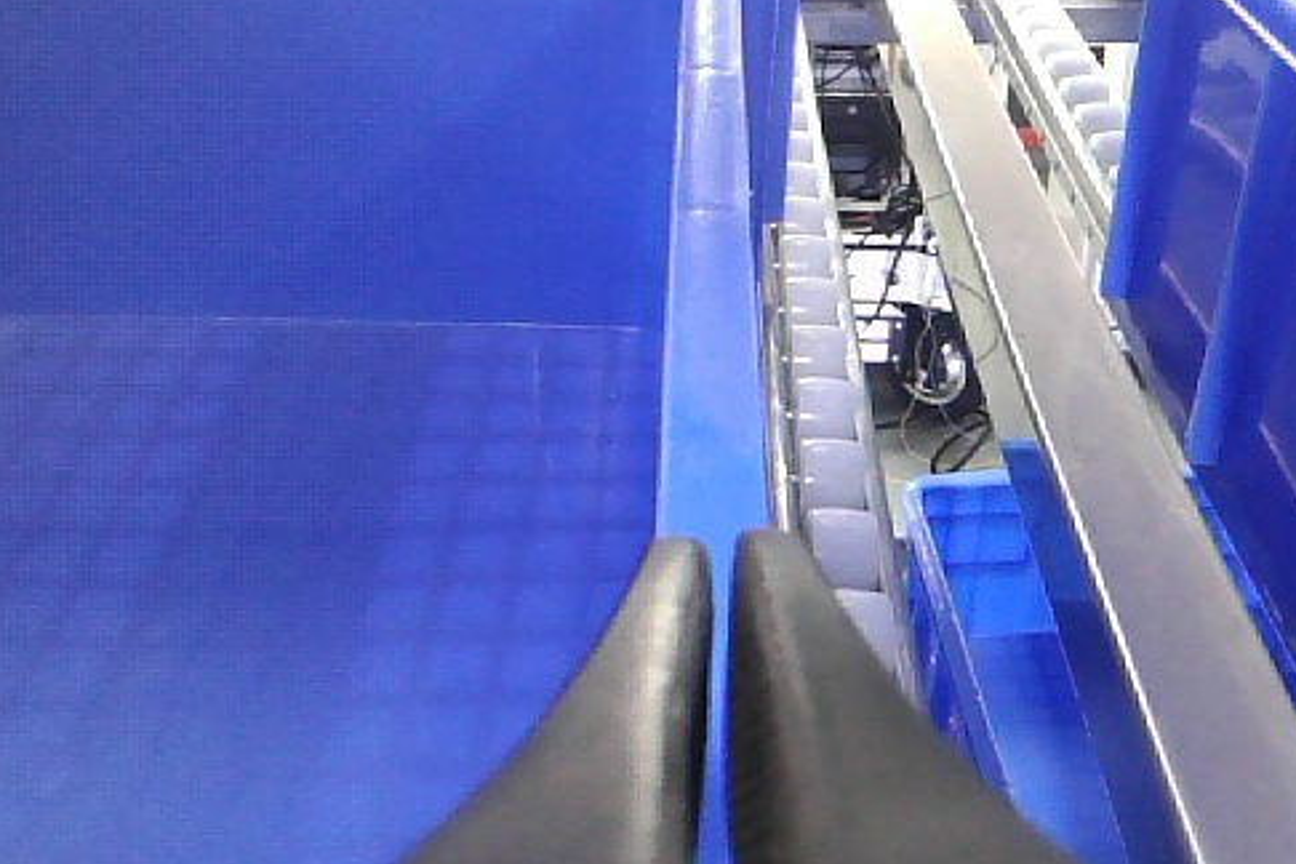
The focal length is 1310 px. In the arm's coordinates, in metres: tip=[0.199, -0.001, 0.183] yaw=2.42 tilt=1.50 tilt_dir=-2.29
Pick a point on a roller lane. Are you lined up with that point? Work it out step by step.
Roller lane: at (825, 406)
Where the gripper would land if it went straight down: below the image
Gap right in the image ≈ 0.042 m
Gap up in the image ≈ 0.320 m
Image right, in the arm's axes = (cos(yaw), sin(yaw)) = (cos(2.42), sin(2.42)) = (-0.751, 0.661)
Image up, in the arm's axes = (-sin(yaw), cos(yaw)) = (-0.661, -0.751)
Move = gap right * image right + gap up * image up = 0.042 * (-0.751, 0.661) + 0.320 * (-0.661, -0.751) = (-0.243, -0.213) m
Goal = tip + move = (0.199, -0.001) + (-0.243, -0.213) = (-0.044, -0.214) m
Length of the move = sqrt((-0.243)^2 + (-0.213)^2) = 0.323 m
Lined up (within 0.02 m)? 0.323 >= 0.02, so no
